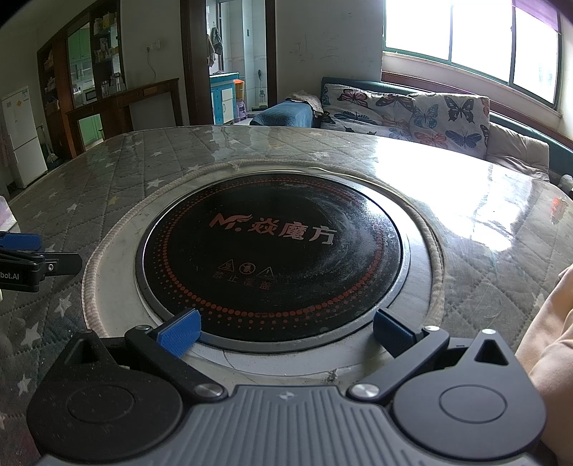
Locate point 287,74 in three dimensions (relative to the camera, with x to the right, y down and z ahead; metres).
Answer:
(0.004, -1.371, 1.748)

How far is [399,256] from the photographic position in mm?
219

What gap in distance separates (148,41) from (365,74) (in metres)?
2.07

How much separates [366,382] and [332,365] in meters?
0.09

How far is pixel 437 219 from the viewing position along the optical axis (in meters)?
0.26

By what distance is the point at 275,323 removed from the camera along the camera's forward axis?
0.549 feet

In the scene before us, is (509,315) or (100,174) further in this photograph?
(100,174)

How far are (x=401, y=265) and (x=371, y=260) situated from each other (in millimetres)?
27

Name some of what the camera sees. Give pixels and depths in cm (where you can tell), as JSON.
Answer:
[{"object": "window", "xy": [476, 39]}, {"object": "peach cloth", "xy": [548, 337]}, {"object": "round black cooktop", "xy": [272, 258], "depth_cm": 21.6}, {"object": "white fridge", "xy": [22, 140]}]

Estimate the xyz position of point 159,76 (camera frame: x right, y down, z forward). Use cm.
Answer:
(-122.8, -167.8, 196.0)

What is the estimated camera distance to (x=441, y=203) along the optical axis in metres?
0.29

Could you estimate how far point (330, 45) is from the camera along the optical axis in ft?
5.00

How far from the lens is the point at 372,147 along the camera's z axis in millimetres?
439

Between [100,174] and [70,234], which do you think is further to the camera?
[100,174]

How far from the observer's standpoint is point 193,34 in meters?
1.69

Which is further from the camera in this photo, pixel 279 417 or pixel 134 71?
pixel 134 71

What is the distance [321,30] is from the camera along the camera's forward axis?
146.1 cm

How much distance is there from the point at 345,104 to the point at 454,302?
1730 millimetres
